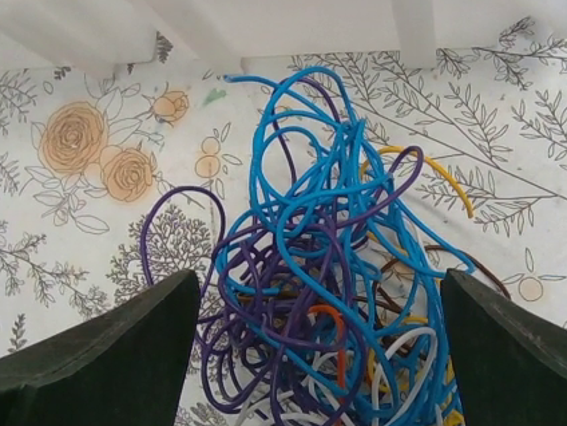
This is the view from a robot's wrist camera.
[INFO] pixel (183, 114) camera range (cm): 26
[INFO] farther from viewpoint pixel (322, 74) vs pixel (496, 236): pixel (322, 74)
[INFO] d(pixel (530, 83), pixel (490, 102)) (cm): 2
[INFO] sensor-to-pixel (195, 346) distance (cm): 24
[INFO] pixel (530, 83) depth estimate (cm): 21
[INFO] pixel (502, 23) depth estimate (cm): 20
